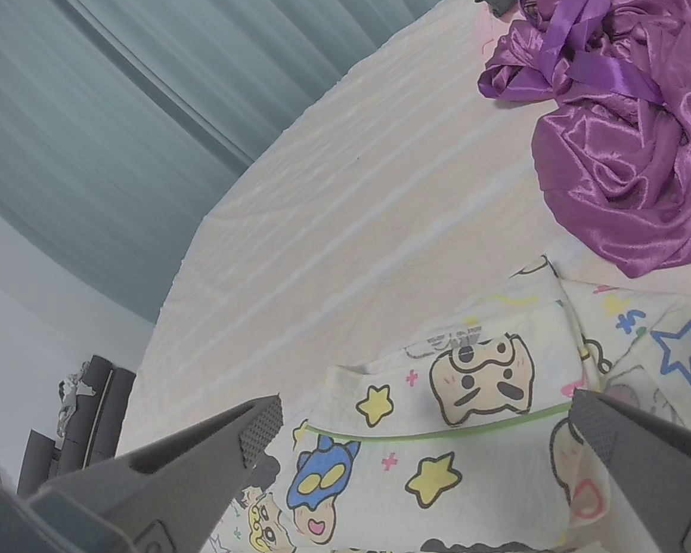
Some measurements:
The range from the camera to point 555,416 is 9.5 cm.
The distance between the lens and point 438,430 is 12.9 cm.
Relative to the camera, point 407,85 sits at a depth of 44.2 cm.
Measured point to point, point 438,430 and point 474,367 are 3.3 cm apart.
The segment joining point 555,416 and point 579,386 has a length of 1.5 cm.
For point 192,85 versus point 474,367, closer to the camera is point 474,367.
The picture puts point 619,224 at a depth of 9.4 cm.
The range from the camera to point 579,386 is 9.1 cm.
